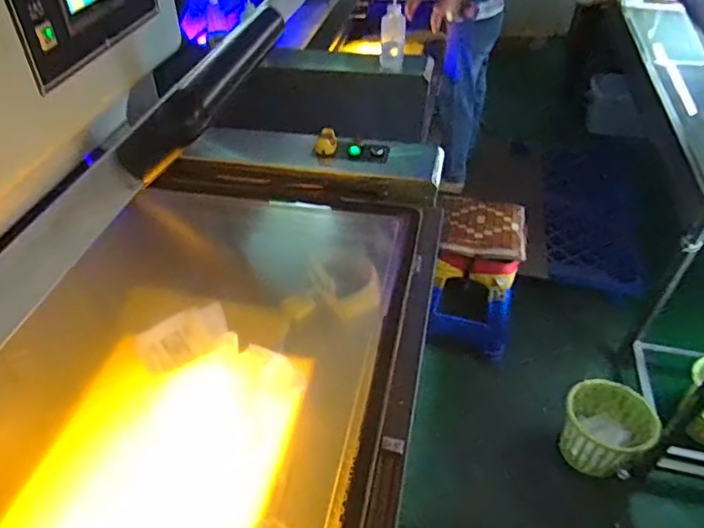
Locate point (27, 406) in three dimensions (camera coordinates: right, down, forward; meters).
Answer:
(-0.650, 0.286, 0.993)

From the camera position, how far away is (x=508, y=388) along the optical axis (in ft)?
6.681

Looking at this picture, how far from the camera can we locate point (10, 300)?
0.240 m

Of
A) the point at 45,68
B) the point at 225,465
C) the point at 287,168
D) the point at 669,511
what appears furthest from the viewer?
the point at 669,511

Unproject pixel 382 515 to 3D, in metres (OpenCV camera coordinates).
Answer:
(0.038, 0.334, 0.703)

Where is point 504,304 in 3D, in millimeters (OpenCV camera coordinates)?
(528, 149, 1958)

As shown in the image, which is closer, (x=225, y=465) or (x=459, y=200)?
(x=225, y=465)

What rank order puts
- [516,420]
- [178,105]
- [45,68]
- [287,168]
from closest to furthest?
[178,105] → [45,68] → [287,168] → [516,420]

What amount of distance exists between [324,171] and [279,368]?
47.1cm

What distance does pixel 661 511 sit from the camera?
1667 mm

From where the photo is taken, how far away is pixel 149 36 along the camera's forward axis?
112.6 centimetres

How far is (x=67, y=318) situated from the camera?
108.7 centimetres

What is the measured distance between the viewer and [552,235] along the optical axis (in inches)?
104.40

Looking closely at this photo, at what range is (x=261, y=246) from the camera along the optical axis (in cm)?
130.5

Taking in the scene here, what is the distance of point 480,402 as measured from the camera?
2056 mm

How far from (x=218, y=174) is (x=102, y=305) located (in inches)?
16.20

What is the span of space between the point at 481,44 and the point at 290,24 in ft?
2.851

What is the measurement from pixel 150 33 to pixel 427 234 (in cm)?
72.7

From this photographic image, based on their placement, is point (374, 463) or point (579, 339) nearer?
point (374, 463)

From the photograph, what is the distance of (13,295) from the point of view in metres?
0.242

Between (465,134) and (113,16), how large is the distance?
6.063 feet

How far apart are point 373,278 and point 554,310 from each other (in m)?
1.082
